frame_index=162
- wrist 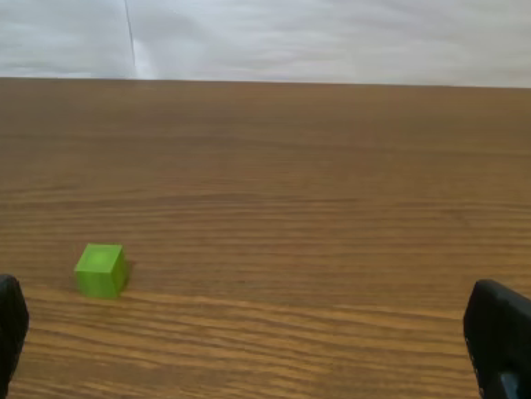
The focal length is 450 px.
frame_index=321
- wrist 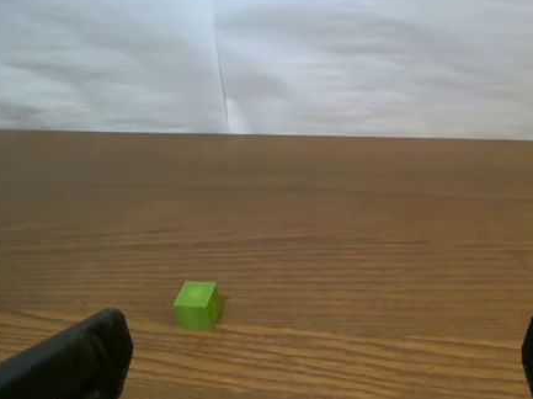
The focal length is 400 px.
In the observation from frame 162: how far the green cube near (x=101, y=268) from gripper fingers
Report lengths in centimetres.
23.1

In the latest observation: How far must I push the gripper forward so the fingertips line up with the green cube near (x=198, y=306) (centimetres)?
15.9

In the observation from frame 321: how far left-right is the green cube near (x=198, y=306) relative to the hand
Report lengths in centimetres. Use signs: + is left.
9.8

